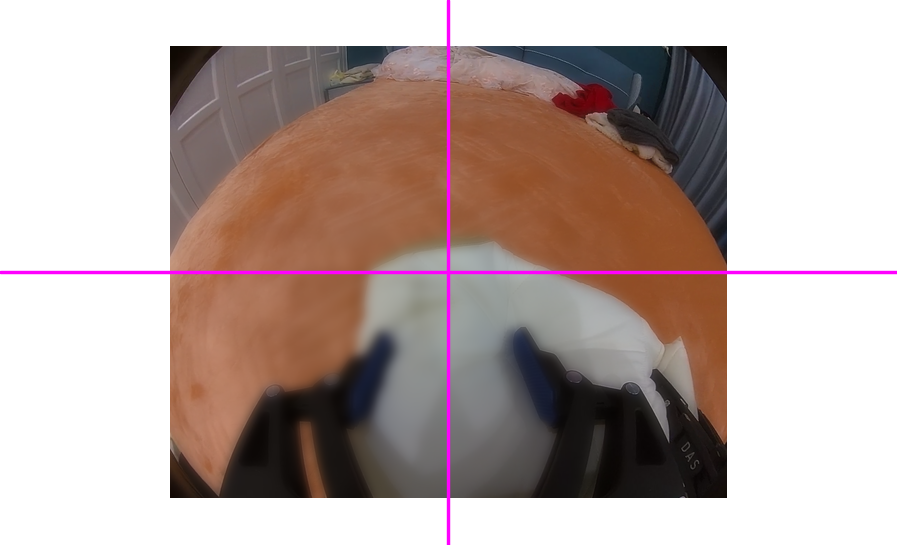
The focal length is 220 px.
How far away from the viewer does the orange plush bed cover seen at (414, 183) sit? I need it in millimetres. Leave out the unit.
242
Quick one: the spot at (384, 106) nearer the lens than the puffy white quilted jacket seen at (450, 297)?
no
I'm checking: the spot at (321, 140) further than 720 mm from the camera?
no
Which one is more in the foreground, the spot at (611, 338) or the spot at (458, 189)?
spot at (611, 338)
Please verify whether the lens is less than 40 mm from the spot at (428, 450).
no
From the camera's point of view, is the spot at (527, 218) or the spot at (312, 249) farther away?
spot at (527, 218)
